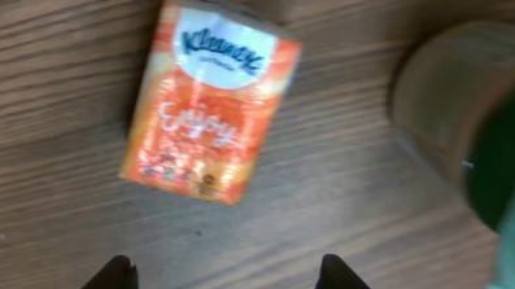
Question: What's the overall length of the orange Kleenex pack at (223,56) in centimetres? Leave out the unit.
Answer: 7.8

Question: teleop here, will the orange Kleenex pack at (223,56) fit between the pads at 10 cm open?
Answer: yes

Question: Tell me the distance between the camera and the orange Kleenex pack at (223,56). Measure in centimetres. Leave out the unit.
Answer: 14.8

